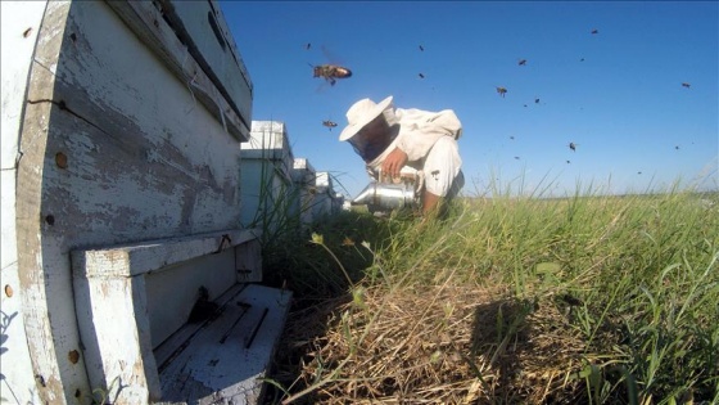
Who's closer to the camera, the white protective suit or the wooden plank at (155, 253)?
The wooden plank
please estimate depth for the surface at (582, 306)
848 millimetres
Tell me the distance from the viewpoint to the metal smoker canister.
1671 millimetres
Estimate how far from the lens the surface at (54, 333) is.
591 millimetres
What's the camera depth reading for the white wide-brim hat?
1949 millimetres
Is the beekeeper further away from the camera than the surface at (0, 279)? Return a boolean.
True
what depth is the surface at (17, 152) at
580 millimetres
How far off is the white wide-brim hat at (362, 116) from the beekeeper at (408, 147)?
262 millimetres
